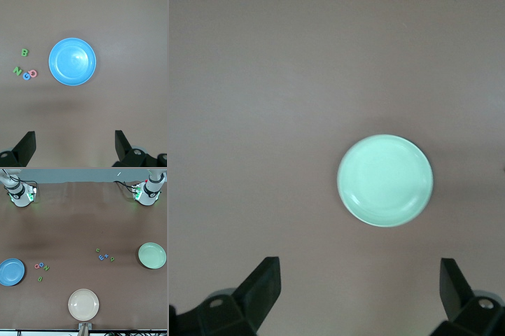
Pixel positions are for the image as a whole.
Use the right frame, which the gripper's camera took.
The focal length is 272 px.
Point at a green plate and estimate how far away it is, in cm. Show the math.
Pixel: (385, 179)
Endpoints: (337, 180), (433, 180)
Size in the image = 433 - 337 = 96 px
True size ~ 20.4 cm
Distance from the camera = focal length * true size / size in the image = 272 * 20.4 / 96 = 57.8 cm
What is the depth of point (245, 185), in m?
0.599
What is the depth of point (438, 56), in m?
0.559
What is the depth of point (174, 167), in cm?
58.9
